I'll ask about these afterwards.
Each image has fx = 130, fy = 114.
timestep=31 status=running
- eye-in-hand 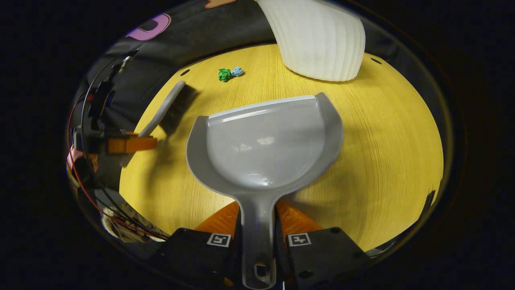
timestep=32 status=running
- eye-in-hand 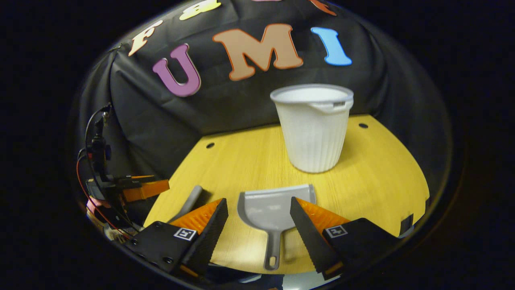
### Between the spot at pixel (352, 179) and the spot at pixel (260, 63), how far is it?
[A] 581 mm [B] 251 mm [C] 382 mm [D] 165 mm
A

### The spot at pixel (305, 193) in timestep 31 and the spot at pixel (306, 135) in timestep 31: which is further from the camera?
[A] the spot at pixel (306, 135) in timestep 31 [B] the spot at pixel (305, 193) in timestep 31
A

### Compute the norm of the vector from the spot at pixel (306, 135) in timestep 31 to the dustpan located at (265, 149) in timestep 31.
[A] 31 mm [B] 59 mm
B

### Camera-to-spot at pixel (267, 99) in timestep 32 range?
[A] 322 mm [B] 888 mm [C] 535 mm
C

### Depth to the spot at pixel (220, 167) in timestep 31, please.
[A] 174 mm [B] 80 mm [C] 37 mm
A

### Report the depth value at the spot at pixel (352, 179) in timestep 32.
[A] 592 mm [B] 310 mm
B

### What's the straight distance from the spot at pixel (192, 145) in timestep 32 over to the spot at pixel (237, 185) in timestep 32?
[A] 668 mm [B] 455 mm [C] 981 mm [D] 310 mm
B

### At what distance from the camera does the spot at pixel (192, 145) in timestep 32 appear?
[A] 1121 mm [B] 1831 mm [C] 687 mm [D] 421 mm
C

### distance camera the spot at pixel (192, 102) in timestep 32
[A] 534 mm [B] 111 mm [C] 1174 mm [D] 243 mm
A

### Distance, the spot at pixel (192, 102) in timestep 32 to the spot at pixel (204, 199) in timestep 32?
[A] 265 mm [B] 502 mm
B

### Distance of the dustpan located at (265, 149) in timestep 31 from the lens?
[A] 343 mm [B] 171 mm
B

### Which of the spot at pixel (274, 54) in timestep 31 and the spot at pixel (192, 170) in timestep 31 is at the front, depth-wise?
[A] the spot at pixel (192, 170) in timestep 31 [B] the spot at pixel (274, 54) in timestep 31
A

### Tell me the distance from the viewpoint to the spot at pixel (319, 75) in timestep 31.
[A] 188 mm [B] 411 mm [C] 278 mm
A

